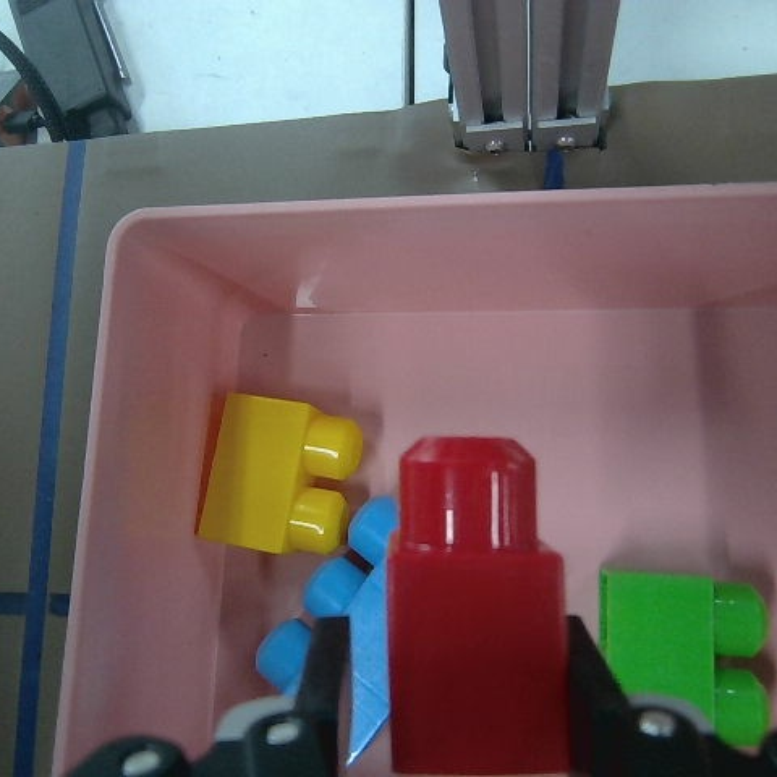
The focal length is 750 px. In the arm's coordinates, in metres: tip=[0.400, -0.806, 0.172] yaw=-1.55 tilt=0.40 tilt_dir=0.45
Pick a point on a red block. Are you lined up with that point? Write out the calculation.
Red block: at (476, 590)
Where the gripper would land: (447, 659)
Offset right in the picture ≈ 0.008 m
Offset up in the picture ≈ 0.014 m
Picture right, in the arm's axes = (cos(yaw), sin(yaw)) = (cos(-1.55), sin(-1.55)) = (0.021, -1.000)
Picture up, in the arm's axes = (-sin(yaw), cos(yaw)) = (1.000, 0.021)
Move = offset right × picture right + offset up × picture up = 0.008 × (0.021, -1.000) + 0.014 × (1.000, 0.021) = (0.014, -0.008) m
Target = tip + move = (0.400, -0.806) + (0.014, -0.008) = (0.414, -0.814) m
Length of the move = √(0.014² + (-0.008)²) = 0.016 m
Lined up (within 0.02 m)? 0.016 < 0.02, so yes
